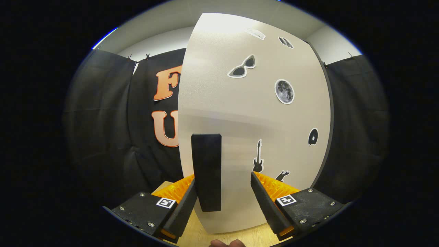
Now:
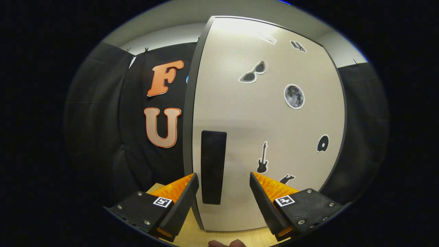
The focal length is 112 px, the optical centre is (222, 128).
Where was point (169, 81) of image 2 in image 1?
[173, 86]
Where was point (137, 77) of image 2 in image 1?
[142, 83]
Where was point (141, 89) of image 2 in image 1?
[147, 94]
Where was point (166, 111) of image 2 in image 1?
[172, 113]
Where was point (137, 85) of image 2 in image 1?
[142, 90]
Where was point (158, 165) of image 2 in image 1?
[168, 164]
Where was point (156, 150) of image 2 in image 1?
[165, 149]
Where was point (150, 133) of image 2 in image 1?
[158, 134]
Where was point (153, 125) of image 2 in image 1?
[161, 127]
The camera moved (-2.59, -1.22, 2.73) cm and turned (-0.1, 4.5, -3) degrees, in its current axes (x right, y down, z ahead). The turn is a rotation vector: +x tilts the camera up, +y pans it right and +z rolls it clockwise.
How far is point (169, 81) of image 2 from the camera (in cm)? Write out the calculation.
Same point in image 1: (173, 86)
Lens distortion: too large to triangulate
Estimated depth ≈ 63.2 cm
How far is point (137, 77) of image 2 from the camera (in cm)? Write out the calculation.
Same point in image 1: (142, 83)
Lens distortion: too large to triangulate
Estimated depth ≈ 64.0 cm
